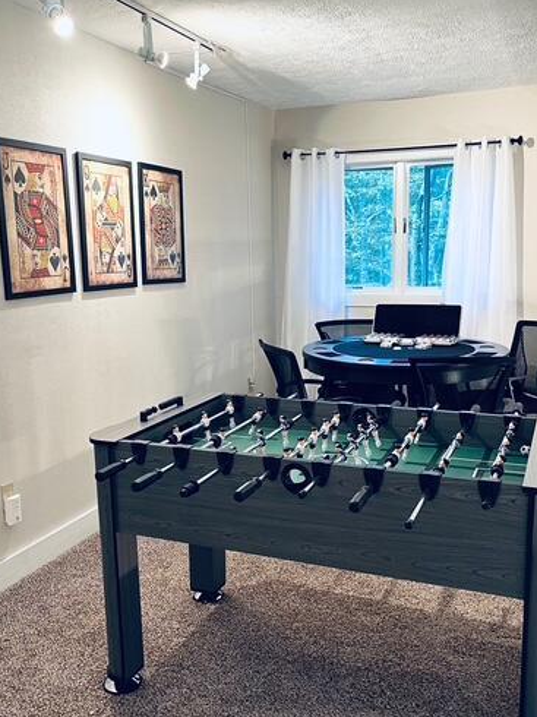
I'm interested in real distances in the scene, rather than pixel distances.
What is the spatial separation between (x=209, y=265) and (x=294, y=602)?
8.11 feet

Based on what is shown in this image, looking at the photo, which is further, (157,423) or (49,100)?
(49,100)

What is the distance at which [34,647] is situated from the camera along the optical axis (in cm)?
249

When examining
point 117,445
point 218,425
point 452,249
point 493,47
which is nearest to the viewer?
point 117,445

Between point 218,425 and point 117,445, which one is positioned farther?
point 218,425

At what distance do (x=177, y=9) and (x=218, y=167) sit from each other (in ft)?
5.44

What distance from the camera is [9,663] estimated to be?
2.40 metres

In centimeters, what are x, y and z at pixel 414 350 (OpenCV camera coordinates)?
(85, -5, 403)

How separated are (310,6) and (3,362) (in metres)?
2.02

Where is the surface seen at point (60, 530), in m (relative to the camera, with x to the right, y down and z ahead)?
(-0.99, 0.82, 3.31)

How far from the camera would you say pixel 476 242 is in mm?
4946

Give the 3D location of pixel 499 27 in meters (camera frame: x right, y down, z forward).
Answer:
(1.12, -1.60, 3.39)

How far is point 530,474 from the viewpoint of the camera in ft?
5.84

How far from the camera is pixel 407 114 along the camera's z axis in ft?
16.8

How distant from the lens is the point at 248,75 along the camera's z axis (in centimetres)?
425

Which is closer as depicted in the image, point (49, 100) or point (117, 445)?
point (117, 445)

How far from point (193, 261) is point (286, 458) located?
8.80 ft

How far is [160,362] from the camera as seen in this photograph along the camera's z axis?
4.08m

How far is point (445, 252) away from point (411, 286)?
1.42ft

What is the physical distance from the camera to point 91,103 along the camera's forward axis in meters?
3.40

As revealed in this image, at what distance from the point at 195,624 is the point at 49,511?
39.9 inches

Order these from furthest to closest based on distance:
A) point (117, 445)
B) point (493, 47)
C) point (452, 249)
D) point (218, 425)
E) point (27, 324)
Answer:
point (452, 249) → point (493, 47) → point (27, 324) → point (218, 425) → point (117, 445)

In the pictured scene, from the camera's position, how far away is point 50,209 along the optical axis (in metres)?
3.14
